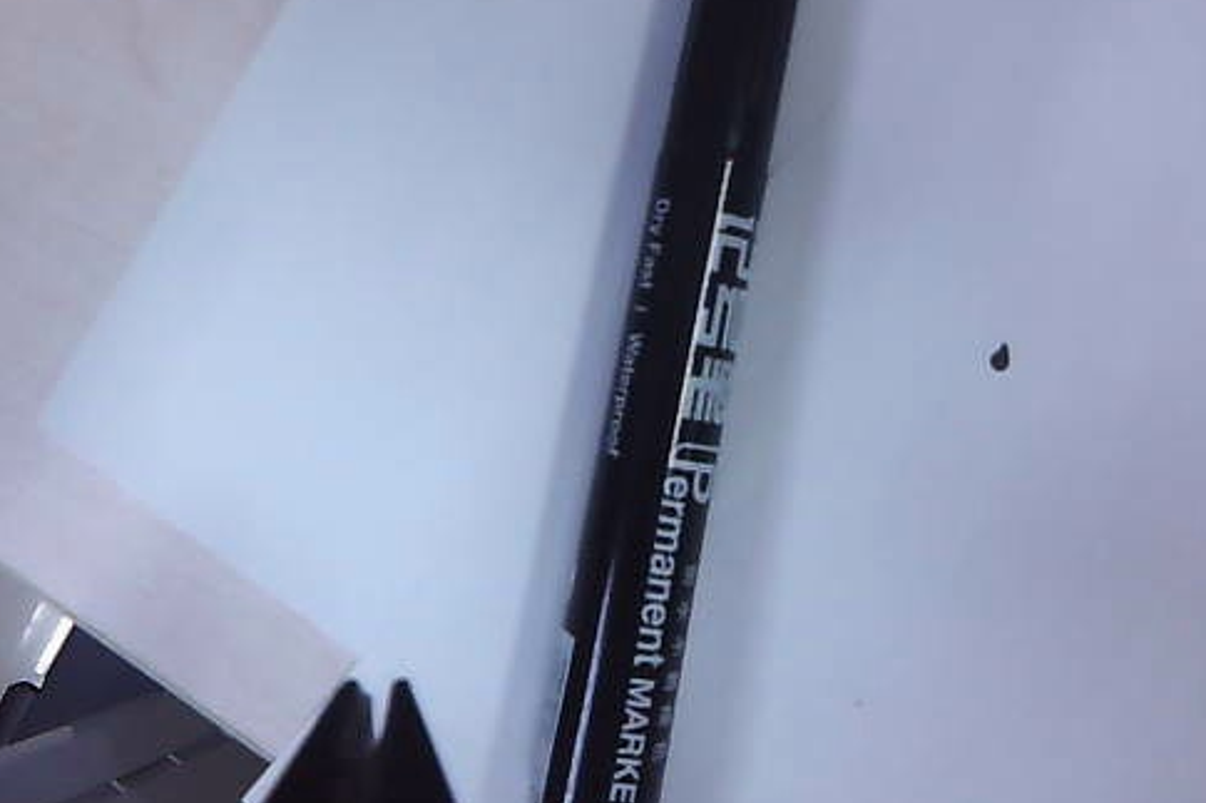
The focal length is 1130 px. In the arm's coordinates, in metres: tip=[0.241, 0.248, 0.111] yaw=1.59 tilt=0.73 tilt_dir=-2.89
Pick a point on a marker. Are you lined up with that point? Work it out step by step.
Marker: pixel (600, 784)
Spot straight below the gripper: (542, 580)
Error right in the picture ≈ 0.011 m
Error up in the picture ≈ -0.024 m
Picture right, in the arm's axes = (cos(yaw), sin(yaw)) = (cos(1.59), sin(1.59)) = (-0.019, 1.000)
Picture up, in the arm's axes = (-sin(yaw), cos(yaw)) = (-1.000, -0.019)
Move = error right × picture right + error up × picture up = 0.011 × (-0.019, 1.000) + (-0.024) × (-1.000, -0.019) = (0.024, 0.011) m
New position = tip + move = (0.241, 0.248) + (0.024, 0.011) = (0.265, 0.259) m
Length of the move = √(0.024² + 0.011²) = 0.026 m
Lined up (within 0.02 m)? 0.026 ≥ 0.02, so no
